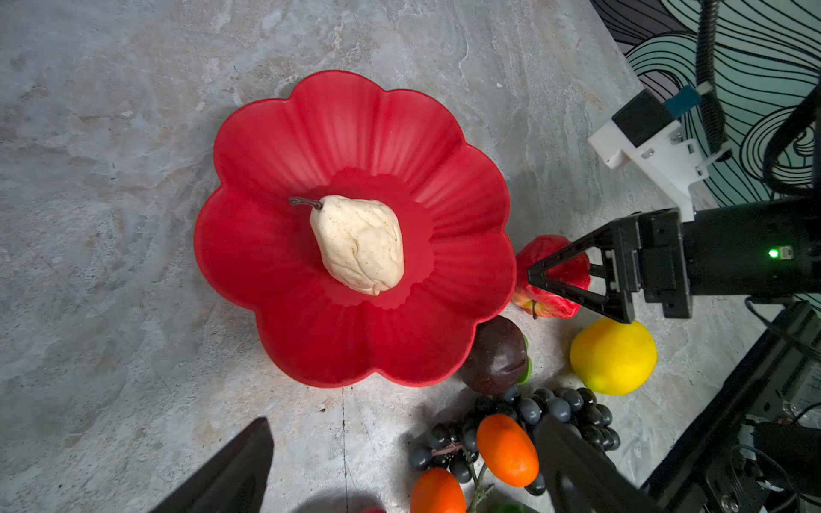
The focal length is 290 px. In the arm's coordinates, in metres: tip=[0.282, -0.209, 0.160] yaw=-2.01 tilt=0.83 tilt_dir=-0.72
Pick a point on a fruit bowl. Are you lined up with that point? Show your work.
Fruit bowl: at (267, 133)
Spot straight below the gripper: (348, 393)
Gap right in the image: about -0.079 m
Gap up in the image: about 0.186 m
Image right, in the arm's axes = (cos(yaw), sin(yaw)) = (cos(-2.01), sin(-2.01)) = (-0.425, -0.905)
Image up, in the arm's axes = (-sin(yaw), cos(yaw)) = (0.905, -0.425)
Move = gap right * image right + gap up * image up = -0.079 * (-0.425, -0.905) + 0.186 * (0.905, -0.425) = (0.202, -0.008) m
New position = tip + move = (0.282, -0.209) + (0.202, -0.008) = (0.484, -0.217) m
Length of the move = sqrt(0.202^2 + (-0.008)^2) = 0.202 m
Lined up (within 0.02 m)? 0.202 >= 0.02, so no
